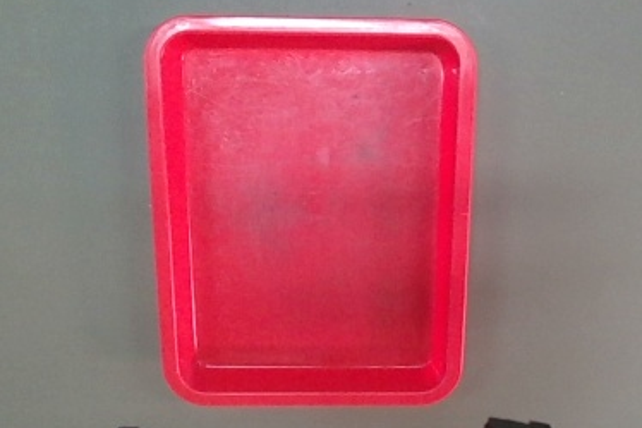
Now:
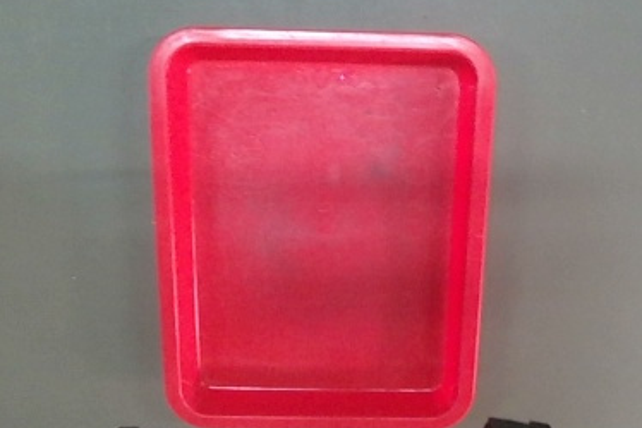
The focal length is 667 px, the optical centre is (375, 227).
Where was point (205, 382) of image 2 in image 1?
[202, 361]
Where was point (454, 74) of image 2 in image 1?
[437, 59]
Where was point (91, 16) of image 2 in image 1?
[88, 7]
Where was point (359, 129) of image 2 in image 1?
[347, 113]
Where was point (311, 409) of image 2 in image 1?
[305, 386]
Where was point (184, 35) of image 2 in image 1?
[178, 23]
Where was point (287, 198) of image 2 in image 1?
[279, 181]
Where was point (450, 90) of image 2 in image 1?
[434, 74]
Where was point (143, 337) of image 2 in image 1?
[141, 318]
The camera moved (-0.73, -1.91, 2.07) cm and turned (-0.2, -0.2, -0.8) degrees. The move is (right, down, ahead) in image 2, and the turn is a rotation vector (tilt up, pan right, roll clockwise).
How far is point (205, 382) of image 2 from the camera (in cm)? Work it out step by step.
Same point in image 1: (202, 361)
Lens distortion: small
Corrected for the turn = (202, 361) rotated by (0.2, 0.2, 0.8) degrees = (203, 356)
Parallax in y = 356 - 382 = -26 px
Pixels from centre = 356 - 227 = 129 px
Depth = (focal length · move down - pixels from centre · move ahead) / parallax = (667 · (-1.91) - 129 · 2.07) / (-26) = (-1273.97 - 267.03) / (-26) = -1541 / (-26) = 59.3 cm
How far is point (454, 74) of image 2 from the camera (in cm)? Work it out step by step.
Same point in image 1: (437, 59)
Lens distortion: small
Corrected for the turn = (437, 59) rotated by (0.2, 0.2, 0.8) degrees = (442, 57)
Parallax in y = 57 - 74 = -17 px
Pixels from centre = 57 - 227 = -170 px
Depth = (focal length · move down - pixels from centre · move ahead) / parallax = (667 · (-1.91) - (-170) · 2.07) / (-17) = (-1273.97 - (-351.9)) / (-17) = -922.07 / (-17) = 54.2 cm
